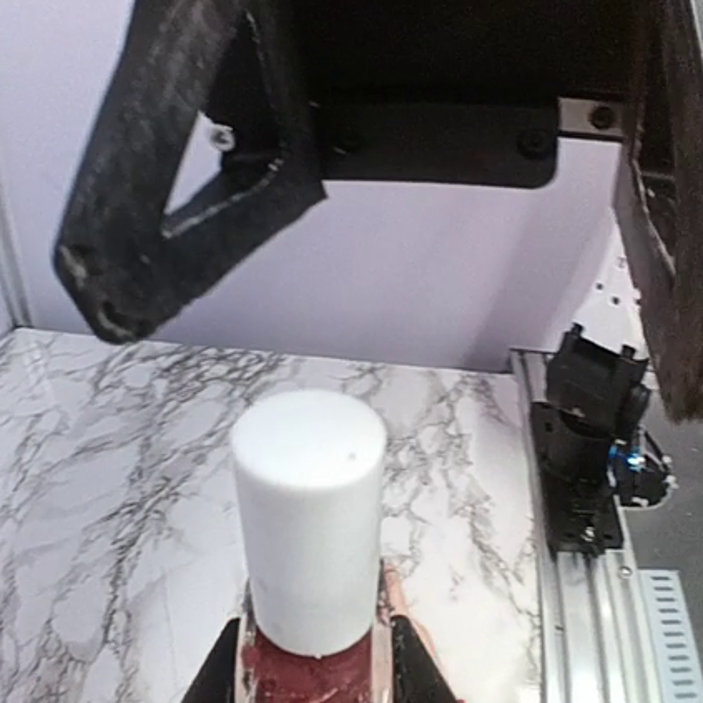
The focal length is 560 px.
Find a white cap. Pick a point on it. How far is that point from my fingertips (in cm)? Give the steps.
Where the fingertips would meet: pixel (317, 641), depth ~ 9.3 cm
White cap: pixel (308, 447), depth ~ 5.3 cm
Forward = object depth - fingertip depth = 5.3 - 9.3 = -4.0 cm
Right of the fingertips ~ -0.1 cm
Down from the fingertips ~ -4.4 cm
Straight-line distance = sqrt(forward**2 + right**2 + down**2) = sqrt((-4.0)**2 + (-0.1)**2 + (-4.4)**2) = 5.9 cm
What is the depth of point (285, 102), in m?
0.101
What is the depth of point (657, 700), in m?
0.287
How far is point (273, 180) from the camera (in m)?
0.103
